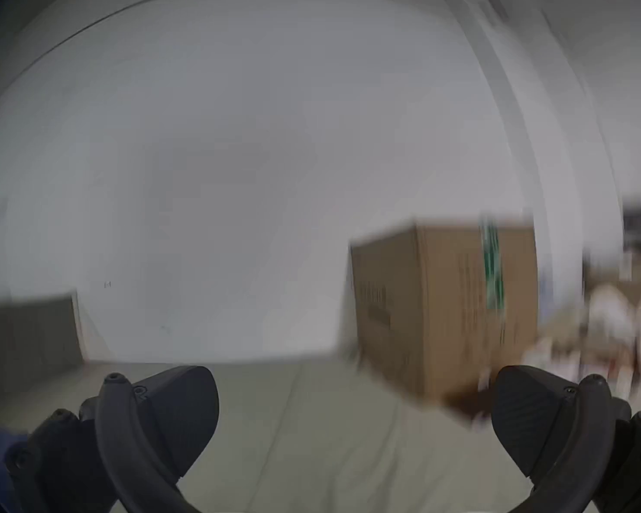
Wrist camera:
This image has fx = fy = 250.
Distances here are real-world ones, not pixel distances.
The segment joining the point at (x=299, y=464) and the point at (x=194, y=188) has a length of 112.8 cm.
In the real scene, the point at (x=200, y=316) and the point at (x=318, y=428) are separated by 74.9 cm, point to point.
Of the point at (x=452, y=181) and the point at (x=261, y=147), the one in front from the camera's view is the point at (x=261, y=147).
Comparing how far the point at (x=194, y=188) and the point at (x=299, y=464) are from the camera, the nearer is the point at (x=299, y=464).
